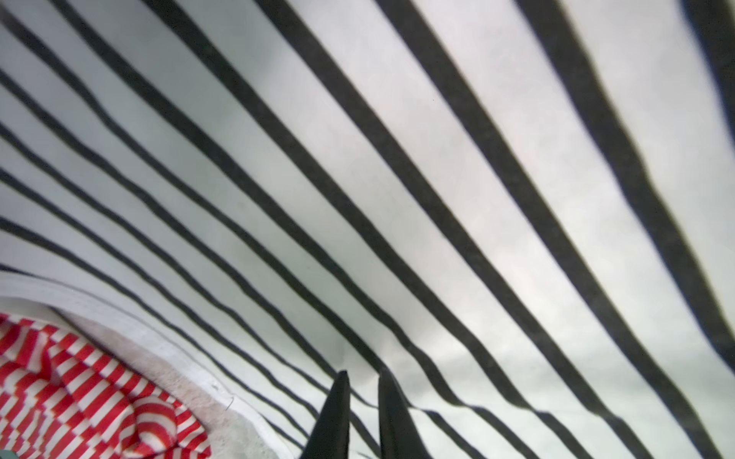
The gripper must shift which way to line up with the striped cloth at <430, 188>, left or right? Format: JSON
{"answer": "right"}
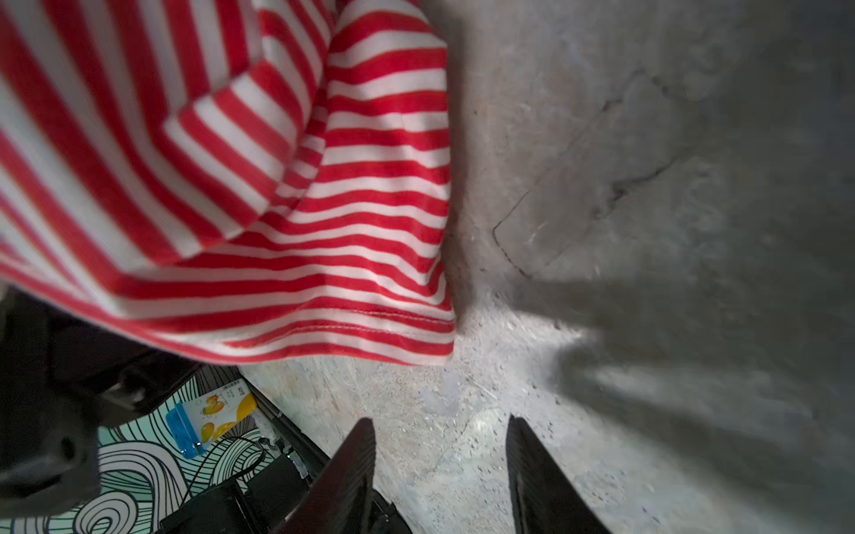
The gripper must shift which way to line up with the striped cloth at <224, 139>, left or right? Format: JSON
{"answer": "left"}
